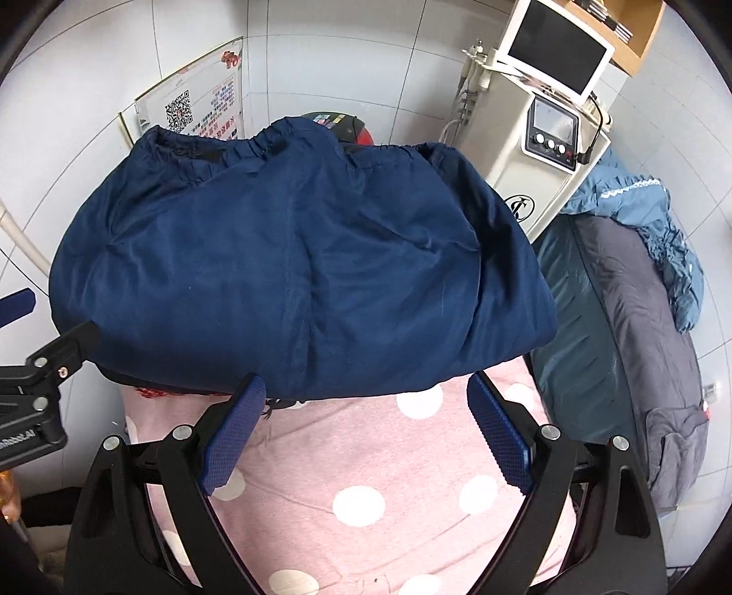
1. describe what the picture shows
A gripper with blue-padded fingers is in front of a large navy blue fabric item on a pink sheet with white dots, in a tiled room with a white machine and a dark bed or couch on the right.
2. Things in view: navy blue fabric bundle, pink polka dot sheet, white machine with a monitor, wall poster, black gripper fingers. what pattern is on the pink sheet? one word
Dots
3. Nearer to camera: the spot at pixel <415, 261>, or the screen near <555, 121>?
the spot at pixel <415, 261>
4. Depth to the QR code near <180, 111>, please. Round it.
24 inches
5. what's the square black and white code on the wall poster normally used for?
It's scanned with a phone to open a link or get information.
